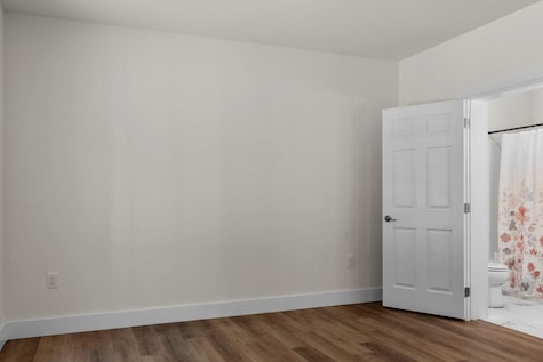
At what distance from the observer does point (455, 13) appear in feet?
12.6

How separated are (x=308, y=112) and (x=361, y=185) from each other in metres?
0.98

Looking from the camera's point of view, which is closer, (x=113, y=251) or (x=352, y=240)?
(x=113, y=251)

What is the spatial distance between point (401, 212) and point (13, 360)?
3532 mm

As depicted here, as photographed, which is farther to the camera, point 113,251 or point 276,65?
point 276,65

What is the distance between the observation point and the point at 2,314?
3472mm

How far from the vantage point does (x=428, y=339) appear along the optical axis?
3.53m

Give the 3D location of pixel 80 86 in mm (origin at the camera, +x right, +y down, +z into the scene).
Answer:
(-1605, -794, 3881)

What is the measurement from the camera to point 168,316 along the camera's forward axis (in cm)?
403

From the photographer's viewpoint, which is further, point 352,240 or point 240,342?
point 352,240

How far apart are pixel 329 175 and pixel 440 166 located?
3.57 ft

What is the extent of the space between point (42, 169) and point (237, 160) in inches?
66.0

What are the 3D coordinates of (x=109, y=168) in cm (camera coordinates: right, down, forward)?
(-139, -11, 393)

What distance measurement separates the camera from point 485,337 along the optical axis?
3.60 m

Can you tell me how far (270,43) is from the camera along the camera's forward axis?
455cm

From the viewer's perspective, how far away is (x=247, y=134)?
4443 mm

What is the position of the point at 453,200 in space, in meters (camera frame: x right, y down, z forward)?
(1.68, 0.18, 4.23)

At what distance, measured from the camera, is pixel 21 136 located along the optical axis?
369cm

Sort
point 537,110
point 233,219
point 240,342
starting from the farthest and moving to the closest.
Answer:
point 537,110
point 233,219
point 240,342

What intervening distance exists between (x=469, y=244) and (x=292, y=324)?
5.80ft

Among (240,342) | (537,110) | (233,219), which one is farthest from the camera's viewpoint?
(537,110)

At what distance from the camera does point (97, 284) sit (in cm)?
386

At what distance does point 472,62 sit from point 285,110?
1773 mm
